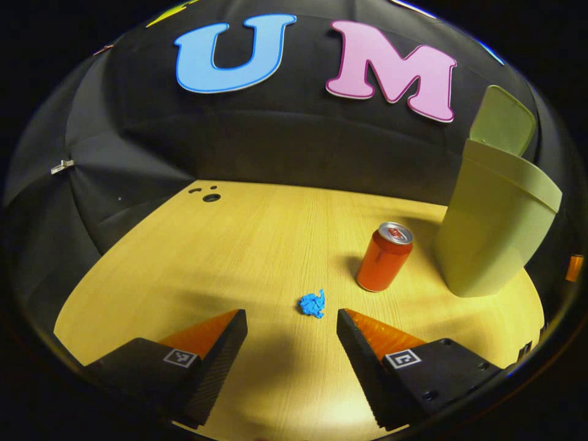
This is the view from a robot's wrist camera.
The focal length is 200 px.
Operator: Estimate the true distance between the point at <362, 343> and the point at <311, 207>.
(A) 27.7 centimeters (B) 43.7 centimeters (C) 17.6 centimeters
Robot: B
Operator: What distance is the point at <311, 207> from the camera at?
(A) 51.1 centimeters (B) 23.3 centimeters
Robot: A
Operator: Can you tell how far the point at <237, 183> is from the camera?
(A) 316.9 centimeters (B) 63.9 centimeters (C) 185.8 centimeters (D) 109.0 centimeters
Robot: B
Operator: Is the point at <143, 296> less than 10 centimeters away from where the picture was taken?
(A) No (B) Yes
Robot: A
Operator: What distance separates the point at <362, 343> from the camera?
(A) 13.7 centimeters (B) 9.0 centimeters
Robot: B
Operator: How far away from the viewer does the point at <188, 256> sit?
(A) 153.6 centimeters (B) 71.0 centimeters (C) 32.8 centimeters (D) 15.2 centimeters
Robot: C
